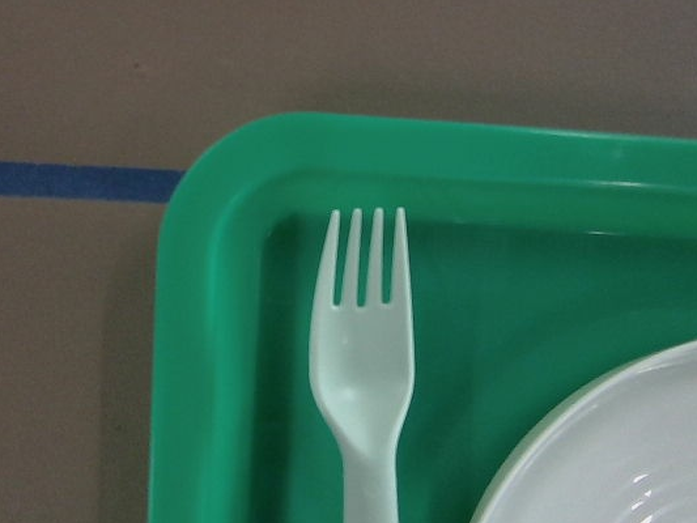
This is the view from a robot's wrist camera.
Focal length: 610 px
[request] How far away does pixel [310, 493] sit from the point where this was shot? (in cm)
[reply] 18.0
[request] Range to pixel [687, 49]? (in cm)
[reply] 19.0
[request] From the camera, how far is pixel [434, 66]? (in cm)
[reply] 18.1
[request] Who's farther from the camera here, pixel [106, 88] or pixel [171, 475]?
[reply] pixel [106, 88]
